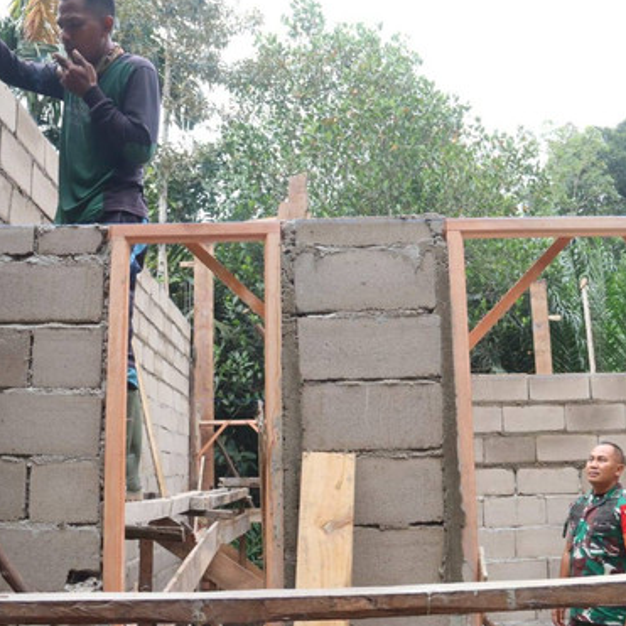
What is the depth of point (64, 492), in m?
3.459
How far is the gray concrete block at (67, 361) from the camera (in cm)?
356.2
